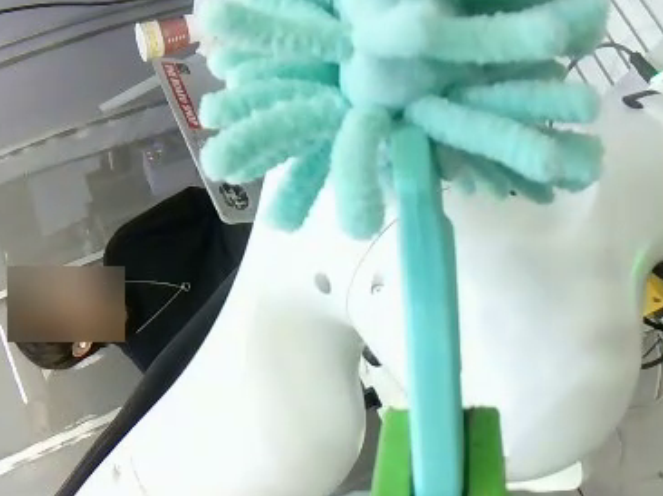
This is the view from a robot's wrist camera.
Which one is closer up, point 582,321 or point 118,66?
=> point 582,321
Which one is closer up, point 569,238 or point 86,75?
=> point 569,238
Which one is closer up, point 625,57 or point 120,6?
=> point 625,57
Work out how far point 571,422 is from the camera's viewpoint.
=> 12.0 in
How far is point 118,66 away from point 625,57?
=> 122.0 in
distance point 571,422 and point 86,75
=> 130.2 in
